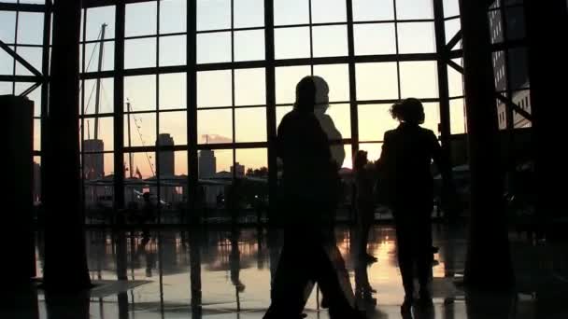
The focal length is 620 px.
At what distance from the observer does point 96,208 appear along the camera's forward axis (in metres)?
23.7

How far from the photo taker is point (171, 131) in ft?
70.5

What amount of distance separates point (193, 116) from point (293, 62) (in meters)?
3.88

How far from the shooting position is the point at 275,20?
21000 millimetres

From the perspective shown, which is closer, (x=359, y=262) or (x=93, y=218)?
(x=359, y=262)

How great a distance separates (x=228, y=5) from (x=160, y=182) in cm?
662

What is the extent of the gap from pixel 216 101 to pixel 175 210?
4362mm

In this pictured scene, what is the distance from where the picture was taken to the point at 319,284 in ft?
12.9

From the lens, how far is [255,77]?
2094cm

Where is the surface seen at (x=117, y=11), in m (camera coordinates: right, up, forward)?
(-6.01, 5.34, 22.30)

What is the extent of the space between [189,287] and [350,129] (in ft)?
47.3

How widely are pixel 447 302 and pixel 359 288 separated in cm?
112

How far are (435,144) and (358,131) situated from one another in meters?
15.4

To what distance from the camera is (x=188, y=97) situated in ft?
69.5

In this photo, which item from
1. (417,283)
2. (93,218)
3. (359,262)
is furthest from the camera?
(93,218)

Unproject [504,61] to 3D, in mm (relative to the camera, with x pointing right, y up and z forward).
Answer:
(7025, 3134, 19656)

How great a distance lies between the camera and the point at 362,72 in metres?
20.5

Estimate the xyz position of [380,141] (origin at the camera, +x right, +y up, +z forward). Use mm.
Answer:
(3170, 597, 20266)

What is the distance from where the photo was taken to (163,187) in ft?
71.2

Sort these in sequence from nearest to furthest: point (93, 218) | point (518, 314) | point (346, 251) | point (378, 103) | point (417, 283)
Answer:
point (518, 314), point (417, 283), point (346, 251), point (378, 103), point (93, 218)

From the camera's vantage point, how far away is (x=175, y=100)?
21.4 metres

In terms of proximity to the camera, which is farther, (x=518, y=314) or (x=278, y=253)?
(x=278, y=253)
